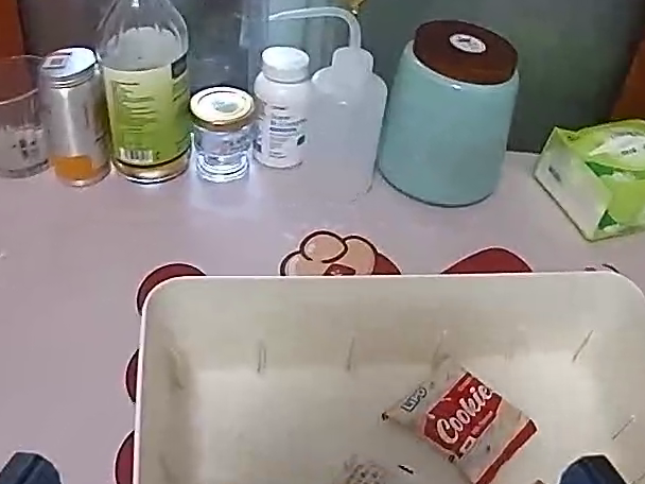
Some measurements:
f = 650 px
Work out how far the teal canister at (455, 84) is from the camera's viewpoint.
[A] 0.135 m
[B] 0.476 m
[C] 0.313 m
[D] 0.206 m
[B]
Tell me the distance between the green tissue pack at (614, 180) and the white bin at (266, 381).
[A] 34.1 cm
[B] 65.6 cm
[A]
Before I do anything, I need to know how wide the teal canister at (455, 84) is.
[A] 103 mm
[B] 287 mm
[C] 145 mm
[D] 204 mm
[A]
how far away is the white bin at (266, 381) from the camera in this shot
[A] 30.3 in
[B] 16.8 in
[B]
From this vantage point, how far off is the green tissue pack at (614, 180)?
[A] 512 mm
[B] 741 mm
[A]
